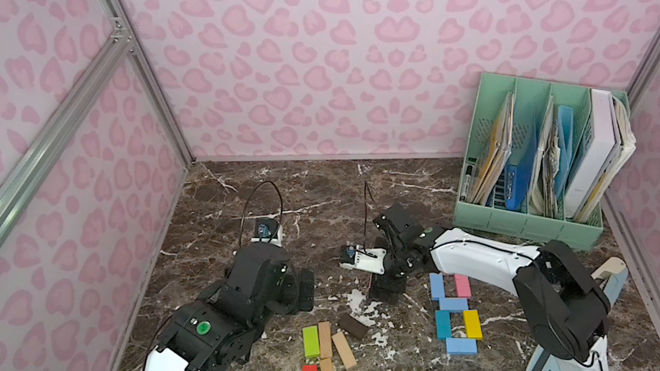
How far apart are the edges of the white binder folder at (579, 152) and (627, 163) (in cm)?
9.8
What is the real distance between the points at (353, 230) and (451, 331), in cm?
33.6
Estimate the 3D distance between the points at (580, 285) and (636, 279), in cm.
57.1
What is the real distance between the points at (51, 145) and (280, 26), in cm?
51.4
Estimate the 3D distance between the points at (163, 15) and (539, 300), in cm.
94.7
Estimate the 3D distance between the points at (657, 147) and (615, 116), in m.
0.203
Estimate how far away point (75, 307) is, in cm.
83.1
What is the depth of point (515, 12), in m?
0.963
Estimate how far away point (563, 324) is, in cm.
53.6
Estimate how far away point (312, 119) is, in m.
1.184
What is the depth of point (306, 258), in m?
1.033
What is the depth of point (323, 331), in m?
0.901
